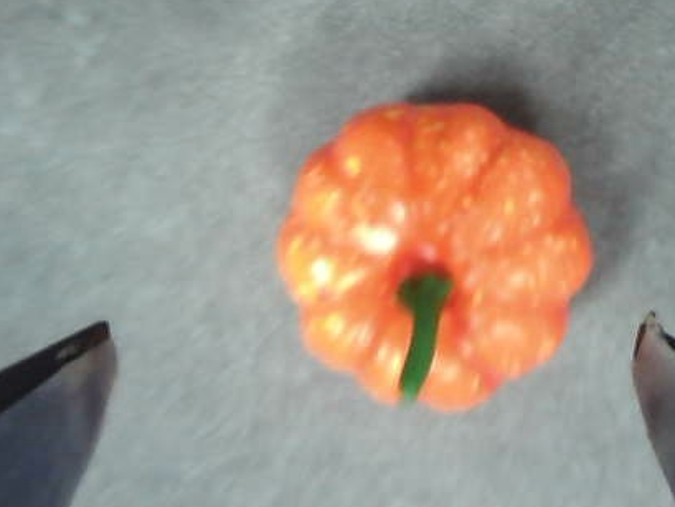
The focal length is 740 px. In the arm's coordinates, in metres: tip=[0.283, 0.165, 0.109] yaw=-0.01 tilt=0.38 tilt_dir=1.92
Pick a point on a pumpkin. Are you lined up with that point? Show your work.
Pumpkin: pixel (434, 256)
Spot straight below the gripper: (403, 303)
Error right in the picture ~ 0.008 m
Error up in the picture ~ 0.011 m
Picture right, in the arm's axes = (cos(yaw), sin(yaw)) = (cos(-0.01), sin(-0.01)) = (1.000, -0.010)
Picture up, in the arm's axes = (-sin(yaw), cos(yaw)) = (0.010, 1.000)
Move = error right * picture right + error up * picture up = 0.008 * (1.000, -0.010) + 0.011 * (0.010, 1.000) = (0.008, 0.011) m
Goal = tip + move = (0.283, 0.165) + (0.008, 0.011) = (0.291, 0.176) m
Length of the move = sqrt(0.008**2 + 0.011**2) = 0.014 m
Lined up (within 0.02 m)? 0.014 < 0.02, so yes
